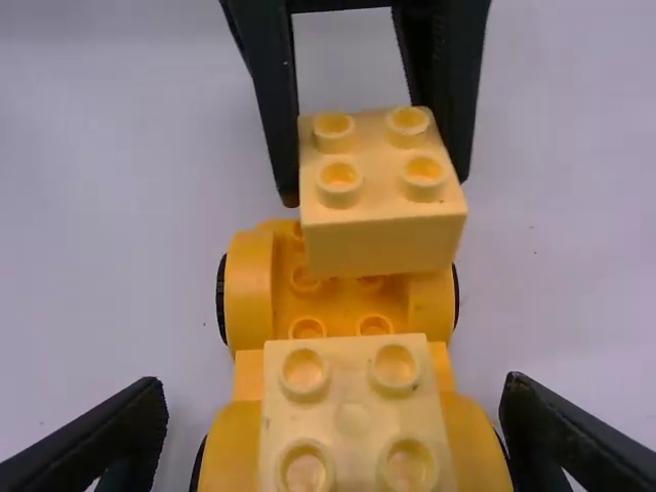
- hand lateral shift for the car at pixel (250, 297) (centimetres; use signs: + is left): 2.0
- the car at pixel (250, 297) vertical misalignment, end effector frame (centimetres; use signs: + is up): 2.1
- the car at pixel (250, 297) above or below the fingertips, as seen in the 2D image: above
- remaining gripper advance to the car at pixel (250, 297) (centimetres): 1.2
